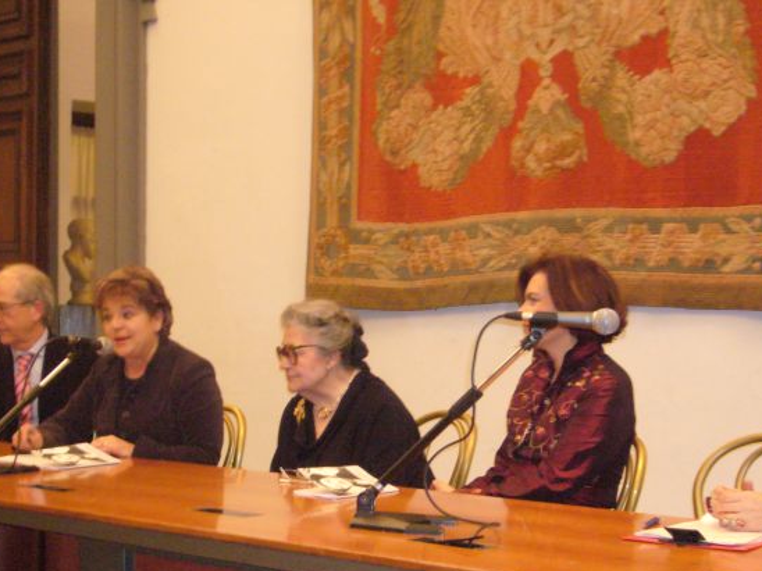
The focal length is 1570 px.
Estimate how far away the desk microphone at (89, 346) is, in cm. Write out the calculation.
Edge pixels: (65, 345), (109, 345)
Actual span across the line of sight ~ 12.4 cm
Span in pixels = 109 - 65 = 44 px
Depth = focal length * actual span / span in pixels = 1570 * 12.4 / 44 = 442.5 cm
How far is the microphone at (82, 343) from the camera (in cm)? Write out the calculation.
Edge pixels: (66, 344), (110, 344)
Actual span across the line of sight ~ 12.4 cm
Span in pixels = 110 - 66 = 44 px
Depth = focal length * actual span / span in pixels = 1570 * 12.4 / 44 = 442.5 cm
